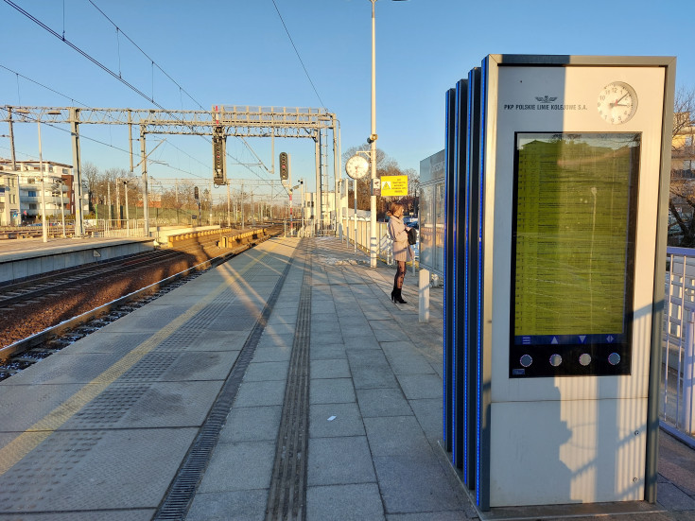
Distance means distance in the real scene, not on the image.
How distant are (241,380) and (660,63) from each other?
4551 mm

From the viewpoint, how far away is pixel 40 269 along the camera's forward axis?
16.7 meters

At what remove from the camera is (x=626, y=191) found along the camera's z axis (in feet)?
8.95

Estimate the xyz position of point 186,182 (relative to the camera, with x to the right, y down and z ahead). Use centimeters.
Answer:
(-2284, -1102, 6794)

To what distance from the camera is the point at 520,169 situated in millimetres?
2672

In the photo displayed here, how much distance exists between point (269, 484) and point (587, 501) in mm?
1949

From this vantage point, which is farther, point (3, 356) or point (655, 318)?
point (3, 356)

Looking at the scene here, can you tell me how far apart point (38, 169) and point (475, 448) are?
86.4 metres

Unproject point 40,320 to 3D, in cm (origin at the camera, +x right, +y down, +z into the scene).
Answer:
(-597, 116, 930)

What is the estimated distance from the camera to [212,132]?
3216 cm

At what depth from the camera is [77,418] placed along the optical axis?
4184 millimetres

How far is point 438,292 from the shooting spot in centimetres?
1115

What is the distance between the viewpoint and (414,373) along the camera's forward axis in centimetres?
536

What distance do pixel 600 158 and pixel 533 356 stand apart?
3.90ft

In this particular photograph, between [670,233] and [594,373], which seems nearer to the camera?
[594,373]

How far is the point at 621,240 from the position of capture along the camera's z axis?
274 centimetres

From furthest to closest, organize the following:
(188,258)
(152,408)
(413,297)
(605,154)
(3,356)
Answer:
(188,258), (413,297), (3,356), (152,408), (605,154)

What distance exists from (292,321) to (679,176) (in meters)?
21.7

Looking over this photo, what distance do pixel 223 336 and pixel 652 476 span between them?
19.0ft

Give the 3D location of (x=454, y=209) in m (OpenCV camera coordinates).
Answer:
(0.69, -0.33, 3.11)

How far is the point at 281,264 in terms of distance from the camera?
61.7ft

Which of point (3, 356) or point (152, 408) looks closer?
point (152, 408)

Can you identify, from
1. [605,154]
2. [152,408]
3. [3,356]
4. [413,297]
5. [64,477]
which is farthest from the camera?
[413,297]
